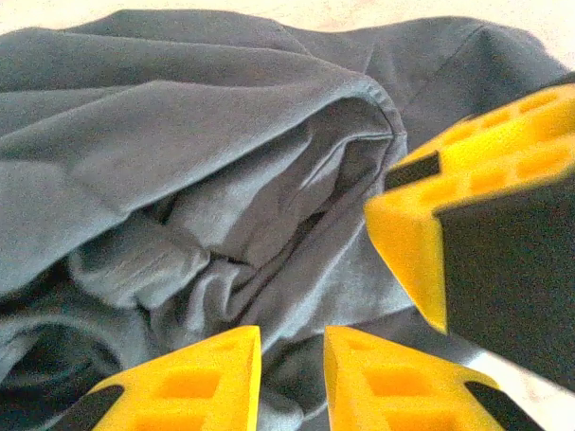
Operator: For this image, determine the depth of the fabric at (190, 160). I need it in mm.
Robot: 138
Operator: In the wrist camera image, does the gripper need to move up or down to point straight at the fabric?
Robot: up
Operator: In which lateral direction, left or right, does the fabric sit relative to the gripper?
Robot: left
